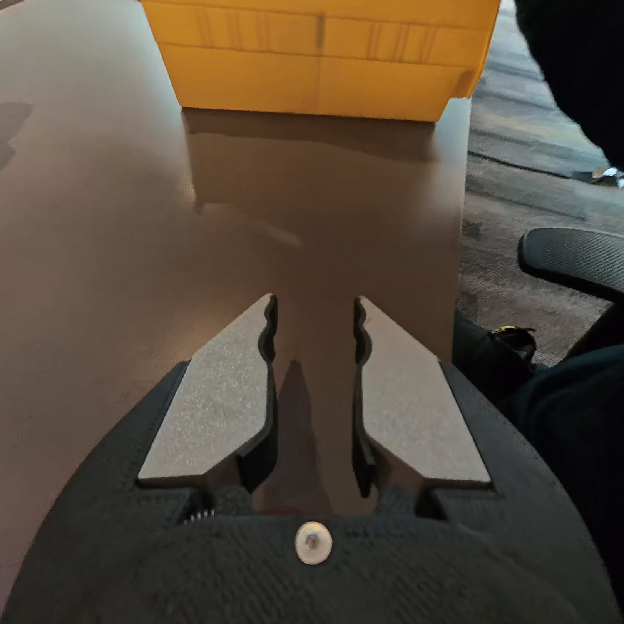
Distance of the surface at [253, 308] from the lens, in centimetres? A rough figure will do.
Its depth is about 12 centimetres.
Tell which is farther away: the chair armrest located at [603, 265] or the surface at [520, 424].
The chair armrest located at [603, 265] is further away.
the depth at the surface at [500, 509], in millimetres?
It's about 55 millimetres away.
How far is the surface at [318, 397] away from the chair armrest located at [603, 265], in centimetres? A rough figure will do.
About 35 centimetres.
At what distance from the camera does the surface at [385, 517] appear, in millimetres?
About 54 millimetres from the camera.
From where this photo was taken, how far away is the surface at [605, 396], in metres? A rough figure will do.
It's roughly 0.22 metres from the lens.
